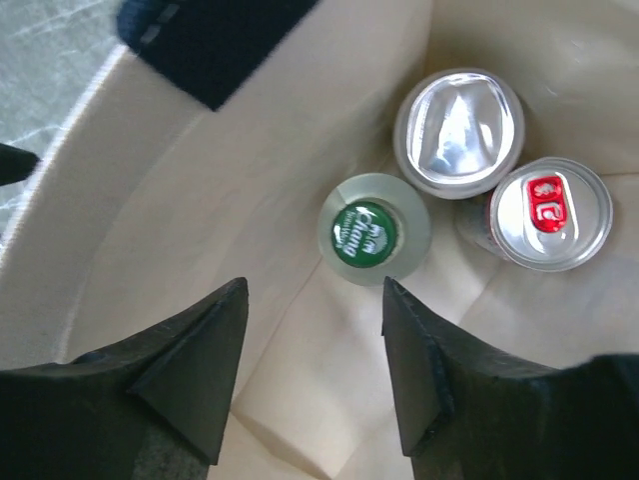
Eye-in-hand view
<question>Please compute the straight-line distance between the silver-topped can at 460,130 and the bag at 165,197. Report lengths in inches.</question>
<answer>around 4.8 inches</answer>
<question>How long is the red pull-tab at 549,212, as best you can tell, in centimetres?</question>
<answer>around 2.5 centimetres</answer>
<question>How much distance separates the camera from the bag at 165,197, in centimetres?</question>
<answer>around 11.0 centimetres</answer>
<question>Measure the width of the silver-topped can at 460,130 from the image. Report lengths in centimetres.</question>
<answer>around 5.4 centimetres</answer>
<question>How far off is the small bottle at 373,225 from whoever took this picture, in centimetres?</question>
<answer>around 15.5 centimetres</answer>
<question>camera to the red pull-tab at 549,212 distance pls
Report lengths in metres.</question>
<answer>around 0.175 metres</answer>
